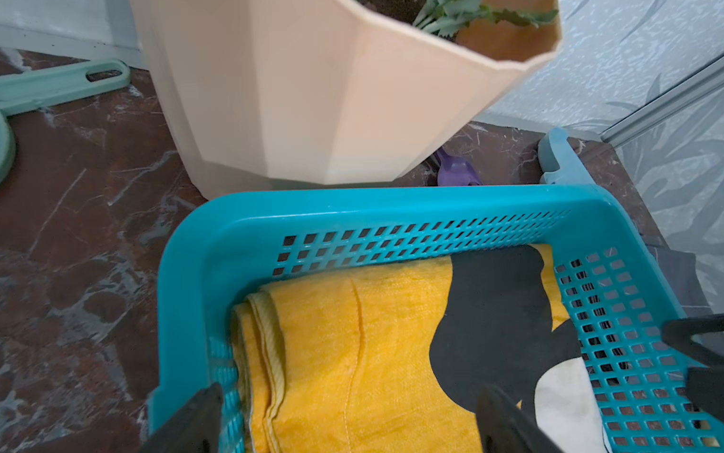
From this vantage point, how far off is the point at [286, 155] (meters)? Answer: Depth: 0.136 m.
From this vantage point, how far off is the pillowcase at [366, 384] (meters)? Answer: Depth: 0.191 m.
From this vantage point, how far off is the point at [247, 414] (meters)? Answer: Depth: 0.153 m.
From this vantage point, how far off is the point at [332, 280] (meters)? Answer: Depth: 0.178 m.
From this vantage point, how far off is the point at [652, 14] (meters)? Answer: Depth: 0.416 m.
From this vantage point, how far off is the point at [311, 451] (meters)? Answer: Depth: 0.168 m.
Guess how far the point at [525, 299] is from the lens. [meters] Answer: It's roughly 0.277 m from the lens.
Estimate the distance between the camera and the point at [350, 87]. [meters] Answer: Its depth is about 0.101 m.
